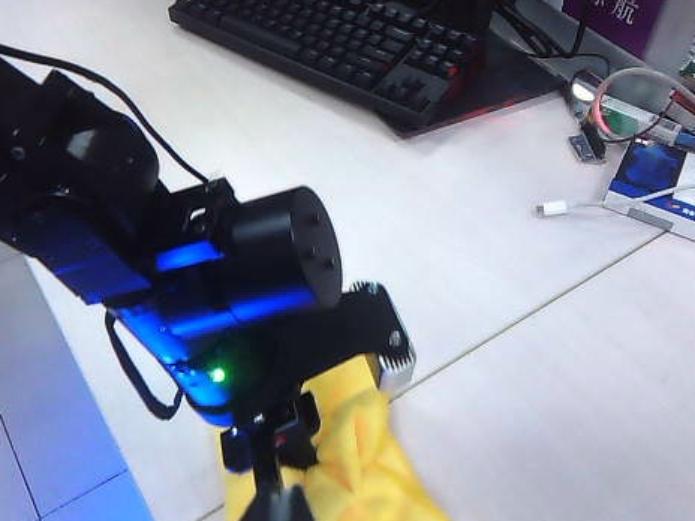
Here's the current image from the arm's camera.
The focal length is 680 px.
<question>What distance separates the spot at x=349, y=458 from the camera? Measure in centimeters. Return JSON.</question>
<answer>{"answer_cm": 45.0}</answer>
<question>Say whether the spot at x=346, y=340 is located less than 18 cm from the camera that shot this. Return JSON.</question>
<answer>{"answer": false}</answer>
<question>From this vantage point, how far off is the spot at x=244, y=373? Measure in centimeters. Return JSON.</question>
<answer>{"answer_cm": 36.2}</answer>
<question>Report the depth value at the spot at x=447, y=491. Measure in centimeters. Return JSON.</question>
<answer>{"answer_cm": 46.9}</answer>
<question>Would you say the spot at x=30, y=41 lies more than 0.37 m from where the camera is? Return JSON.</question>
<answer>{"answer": true}</answer>
